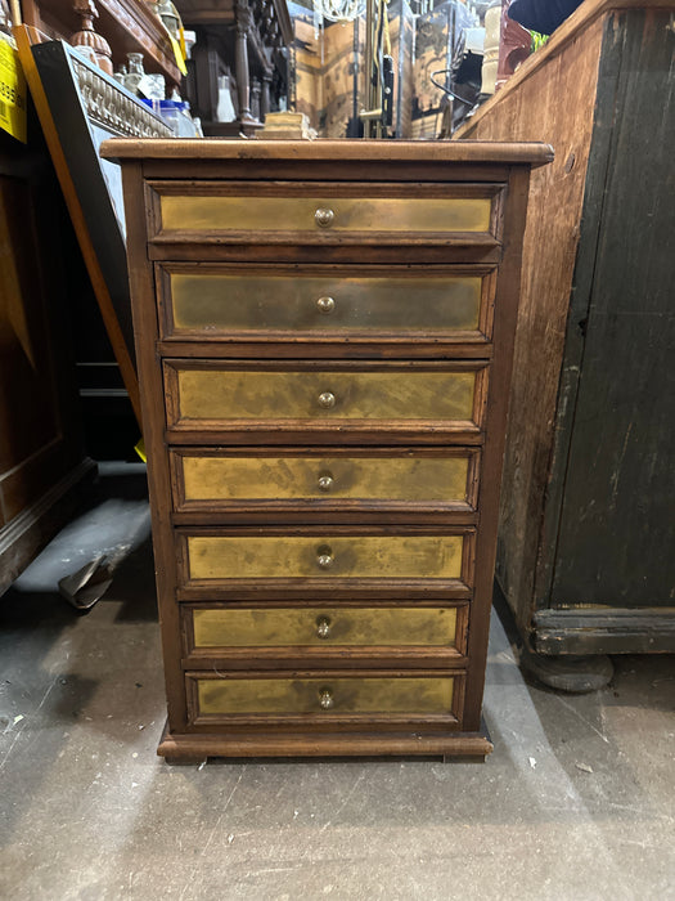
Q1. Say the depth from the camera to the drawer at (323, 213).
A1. 0.807 metres

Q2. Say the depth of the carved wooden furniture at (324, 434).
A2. 0.885 metres

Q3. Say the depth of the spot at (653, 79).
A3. 0.872 metres

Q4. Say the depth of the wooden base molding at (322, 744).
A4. 1.003 metres

